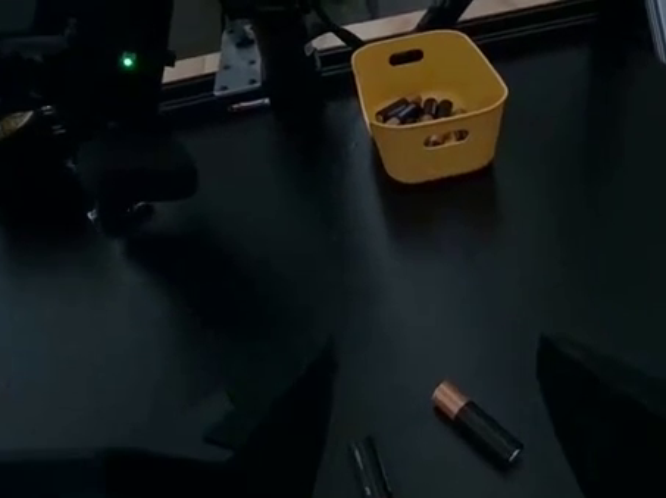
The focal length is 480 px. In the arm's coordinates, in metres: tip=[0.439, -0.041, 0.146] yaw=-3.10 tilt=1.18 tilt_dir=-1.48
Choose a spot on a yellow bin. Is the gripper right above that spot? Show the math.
Yellow bin: pixel (428, 65)
Spot straight below the gripper: below the picture
Error right in the picture: about 0.016 m
Error up in the picture: about 0.386 m
Picture right, in the arm's axes = (cos(yaw), sin(yaw)) = (cos(-3.10), sin(-3.10)) = (-0.999, -0.042)
Picture up, in the arm's axes = (-sin(yaw), cos(yaw)) = (0.042, -0.999)
Move = error right * picture right + error up * picture up = 0.016 * (-0.999, -0.042) + 0.386 * (0.042, -0.999) = (0.000, -0.386) m
Target = tip + move = (0.439, -0.041) + (0.000, -0.386) = (0.439, -0.427) m
Distance to move = sqrt(0.000^2 + (-0.386)^2) = 0.386 m
Lined up (within 0.02 m)? 0.386 >= 0.02, so no
